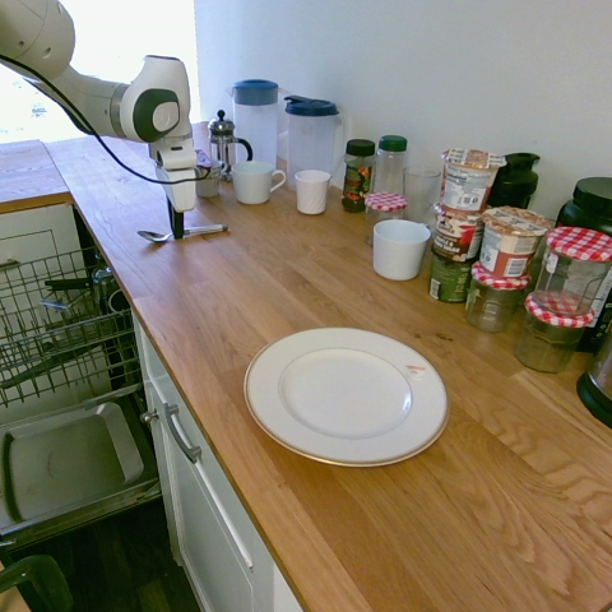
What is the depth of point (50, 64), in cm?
61.5
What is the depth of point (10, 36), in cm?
55.8
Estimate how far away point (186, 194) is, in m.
0.91
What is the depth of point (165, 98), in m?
0.81
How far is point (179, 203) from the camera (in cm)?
91.1
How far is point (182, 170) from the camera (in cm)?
90.0
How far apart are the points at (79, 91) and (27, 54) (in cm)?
23.0
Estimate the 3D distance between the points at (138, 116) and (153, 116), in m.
0.03
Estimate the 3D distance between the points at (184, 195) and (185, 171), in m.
0.04
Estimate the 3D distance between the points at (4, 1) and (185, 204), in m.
0.43
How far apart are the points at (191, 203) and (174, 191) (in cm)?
4.0
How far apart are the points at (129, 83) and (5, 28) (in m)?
0.27
